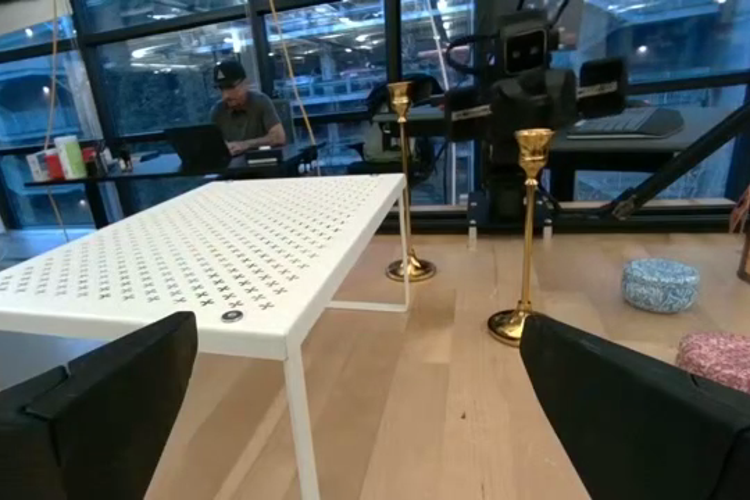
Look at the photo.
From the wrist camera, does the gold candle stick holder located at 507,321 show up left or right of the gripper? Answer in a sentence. Relative to my fingers, the gold candle stick holder located at 507,321 is on my right.
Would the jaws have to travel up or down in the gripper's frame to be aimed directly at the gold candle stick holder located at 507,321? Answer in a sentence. For pointing at the gold candle stick holder located at 507,321, the required vertical shift in the gripper's own frame is down.
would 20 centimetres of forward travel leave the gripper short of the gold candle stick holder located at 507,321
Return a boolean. true
